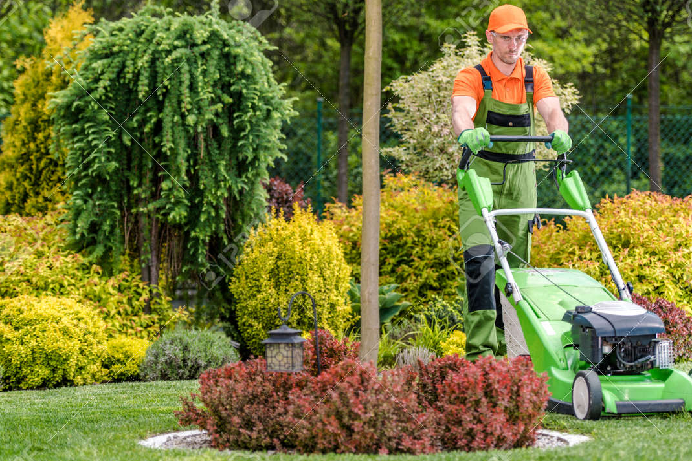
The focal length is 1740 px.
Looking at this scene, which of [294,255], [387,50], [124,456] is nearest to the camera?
[124,456]

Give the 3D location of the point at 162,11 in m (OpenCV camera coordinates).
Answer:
(-1.73, -2.07, 16.41)

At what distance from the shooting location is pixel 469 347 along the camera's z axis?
1047 centimetres

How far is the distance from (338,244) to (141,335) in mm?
2703

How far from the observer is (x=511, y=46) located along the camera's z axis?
10.5 m

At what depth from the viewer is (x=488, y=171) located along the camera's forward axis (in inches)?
432

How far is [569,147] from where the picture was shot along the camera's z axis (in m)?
9.95

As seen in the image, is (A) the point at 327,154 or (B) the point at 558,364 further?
(A) the point at 327,154

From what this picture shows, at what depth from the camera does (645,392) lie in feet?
28.4

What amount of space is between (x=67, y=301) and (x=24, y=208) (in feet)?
12.6

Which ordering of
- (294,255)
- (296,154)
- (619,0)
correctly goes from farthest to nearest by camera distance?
(296,154) > (619,0) > (294,255)

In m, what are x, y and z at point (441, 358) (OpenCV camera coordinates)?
(0.49, 0.66, 8.96)

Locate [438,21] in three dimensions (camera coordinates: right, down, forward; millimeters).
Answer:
(1823, -4117, 34251)

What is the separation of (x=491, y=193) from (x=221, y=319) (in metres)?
7.31

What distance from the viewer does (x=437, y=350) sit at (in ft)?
47.6

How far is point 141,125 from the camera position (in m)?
15.8

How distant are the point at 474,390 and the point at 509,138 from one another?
2.10 m

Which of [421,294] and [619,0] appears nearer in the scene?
[421,294]

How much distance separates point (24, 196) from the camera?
59.6ft

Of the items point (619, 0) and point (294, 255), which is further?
point (619, 0)

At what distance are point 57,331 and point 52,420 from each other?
11.6ft

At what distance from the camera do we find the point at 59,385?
46.8 ft

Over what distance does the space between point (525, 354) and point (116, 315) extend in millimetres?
6040
